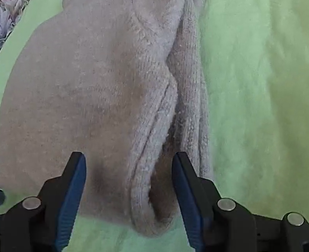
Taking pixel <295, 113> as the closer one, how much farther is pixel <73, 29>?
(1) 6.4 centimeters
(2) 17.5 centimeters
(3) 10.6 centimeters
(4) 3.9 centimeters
1
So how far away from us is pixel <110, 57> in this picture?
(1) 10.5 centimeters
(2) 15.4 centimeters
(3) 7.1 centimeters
2
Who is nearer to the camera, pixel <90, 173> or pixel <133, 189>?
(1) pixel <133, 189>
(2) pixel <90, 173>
1
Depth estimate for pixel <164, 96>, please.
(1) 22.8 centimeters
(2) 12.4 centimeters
2
